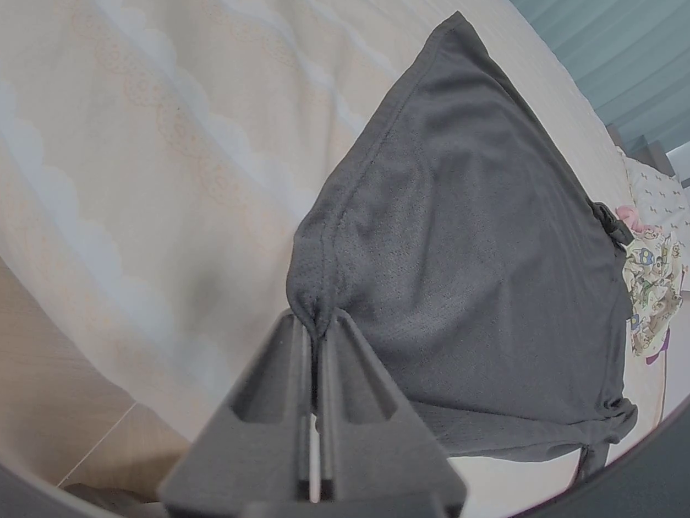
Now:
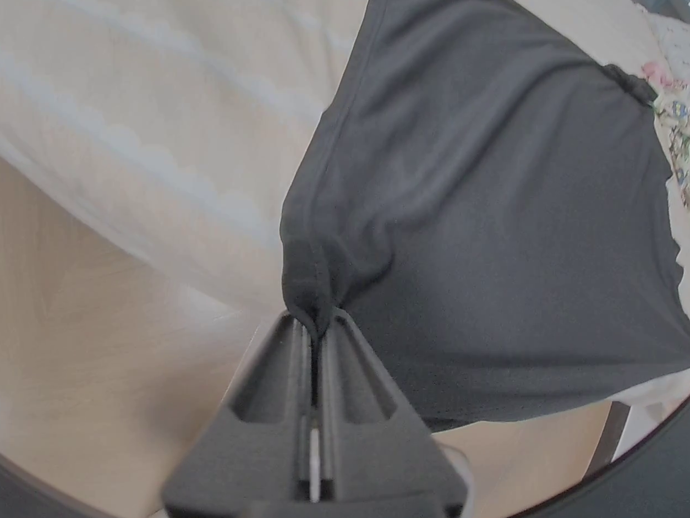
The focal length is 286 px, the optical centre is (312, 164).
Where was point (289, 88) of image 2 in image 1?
[268, 154]
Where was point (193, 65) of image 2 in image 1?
[154, 80]
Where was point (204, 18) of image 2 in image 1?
[194, 27]
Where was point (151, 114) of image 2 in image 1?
[73, 124]
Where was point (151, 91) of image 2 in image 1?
[87, 92]
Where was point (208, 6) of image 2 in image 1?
[205, 15]
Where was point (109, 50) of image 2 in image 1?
[65, 21]
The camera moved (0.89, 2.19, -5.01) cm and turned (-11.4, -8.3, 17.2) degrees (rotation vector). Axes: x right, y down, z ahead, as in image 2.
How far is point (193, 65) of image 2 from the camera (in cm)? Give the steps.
Same point in image 1: (154, 80)
Lens distortion: too large to triangulate
Depth ≈ 17.5 cm
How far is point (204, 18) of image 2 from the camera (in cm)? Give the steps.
Same point in image 1: (194, 27)
Lens distortion: too large to triangulate
Depth ≈ 19.0 cm
